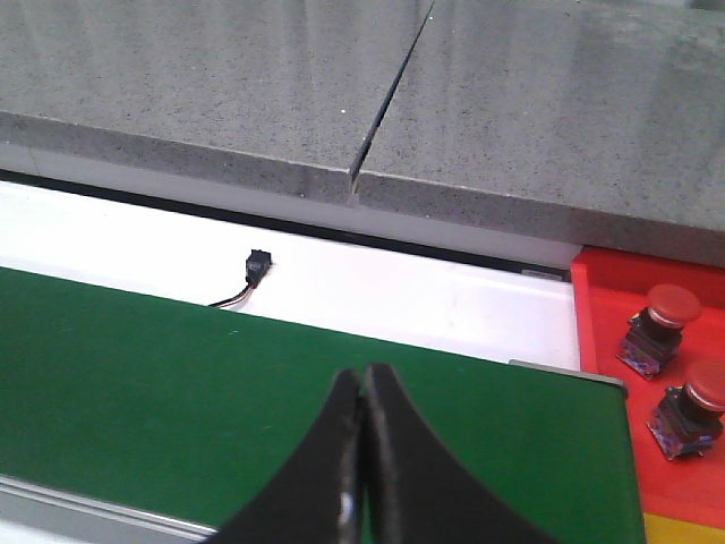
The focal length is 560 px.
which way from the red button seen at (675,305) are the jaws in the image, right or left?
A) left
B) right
A) left
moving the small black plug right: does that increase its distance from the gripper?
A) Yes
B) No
B) No
